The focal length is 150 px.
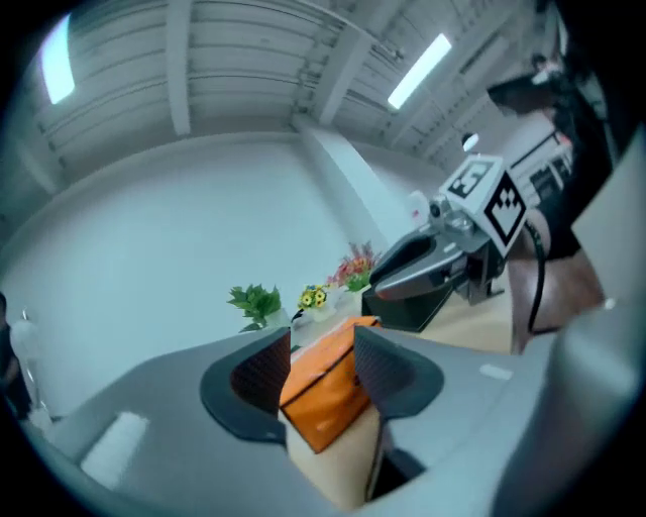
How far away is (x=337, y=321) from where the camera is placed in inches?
21.20

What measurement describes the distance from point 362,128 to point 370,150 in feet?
1.540

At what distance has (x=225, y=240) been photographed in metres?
0.973

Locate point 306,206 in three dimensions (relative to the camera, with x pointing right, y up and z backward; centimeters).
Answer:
(-15.2, 44.6, -135.0)

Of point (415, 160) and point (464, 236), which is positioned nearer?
point (464, 236)

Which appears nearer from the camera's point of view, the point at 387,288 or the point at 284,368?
the point at 284,368

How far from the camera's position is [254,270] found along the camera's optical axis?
101.4 centimetres

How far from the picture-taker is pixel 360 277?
53.3 cm

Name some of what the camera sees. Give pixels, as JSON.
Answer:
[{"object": "box", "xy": [327, 389]}]

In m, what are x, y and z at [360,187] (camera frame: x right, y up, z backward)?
(0.361, 0.648, -1.357)

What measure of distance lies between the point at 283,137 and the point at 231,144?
0.595m

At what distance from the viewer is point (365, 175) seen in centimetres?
147.6

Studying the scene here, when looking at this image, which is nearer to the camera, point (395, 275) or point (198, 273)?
point (395, 275)

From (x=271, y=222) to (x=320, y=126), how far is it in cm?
145.8

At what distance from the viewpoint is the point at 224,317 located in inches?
33.12

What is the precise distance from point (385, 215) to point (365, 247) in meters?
0.707

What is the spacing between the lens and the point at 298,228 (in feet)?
4.098

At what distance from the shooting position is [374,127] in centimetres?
237.8
